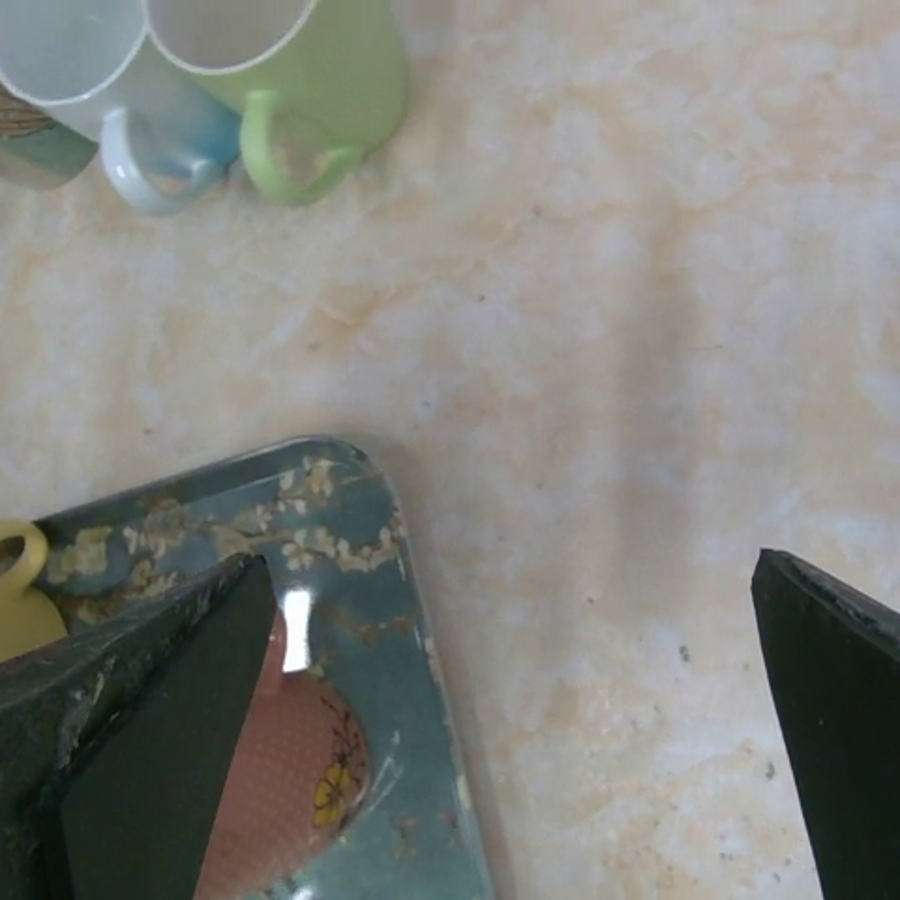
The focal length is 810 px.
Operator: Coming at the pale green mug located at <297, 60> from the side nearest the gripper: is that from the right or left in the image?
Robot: right
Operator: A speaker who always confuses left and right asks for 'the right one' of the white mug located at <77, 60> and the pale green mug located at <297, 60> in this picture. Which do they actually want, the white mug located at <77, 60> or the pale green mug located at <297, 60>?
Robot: the white mug
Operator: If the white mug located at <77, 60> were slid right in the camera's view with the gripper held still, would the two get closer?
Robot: yes
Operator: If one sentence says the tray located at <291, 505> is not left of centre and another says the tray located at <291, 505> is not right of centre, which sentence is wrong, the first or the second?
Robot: the first
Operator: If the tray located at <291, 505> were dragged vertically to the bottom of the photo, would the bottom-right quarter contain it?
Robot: no
